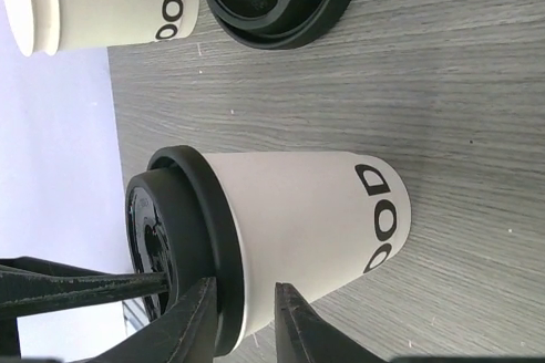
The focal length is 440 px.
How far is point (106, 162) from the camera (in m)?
0.644
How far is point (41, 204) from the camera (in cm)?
61.5
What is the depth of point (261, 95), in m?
0.299
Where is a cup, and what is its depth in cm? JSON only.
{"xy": [57, 14], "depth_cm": 28.1}
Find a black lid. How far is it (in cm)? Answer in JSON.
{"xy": [268, 12], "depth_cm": 21.6}
